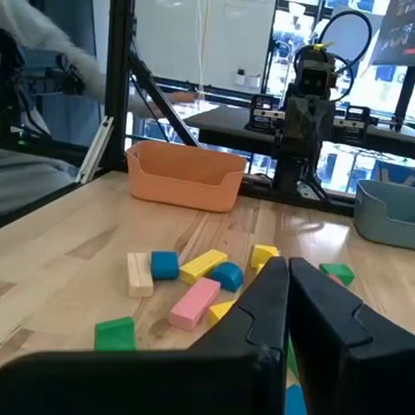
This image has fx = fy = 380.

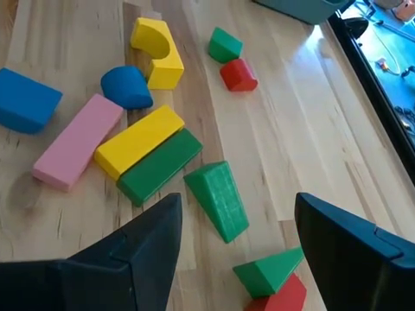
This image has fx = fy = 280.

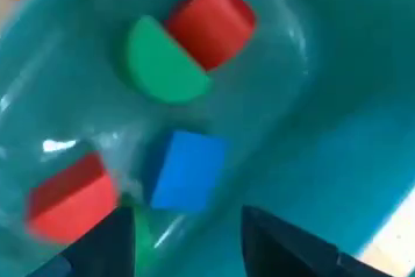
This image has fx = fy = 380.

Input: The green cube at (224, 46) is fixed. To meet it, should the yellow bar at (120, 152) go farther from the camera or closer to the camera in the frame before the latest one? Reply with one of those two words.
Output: farther
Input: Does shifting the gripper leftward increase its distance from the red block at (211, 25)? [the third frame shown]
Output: Yes.
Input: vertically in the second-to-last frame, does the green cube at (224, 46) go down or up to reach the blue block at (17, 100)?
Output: down
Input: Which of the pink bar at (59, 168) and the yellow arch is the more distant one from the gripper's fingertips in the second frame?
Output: yellow arch
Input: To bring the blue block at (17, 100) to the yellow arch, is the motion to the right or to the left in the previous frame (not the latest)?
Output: right
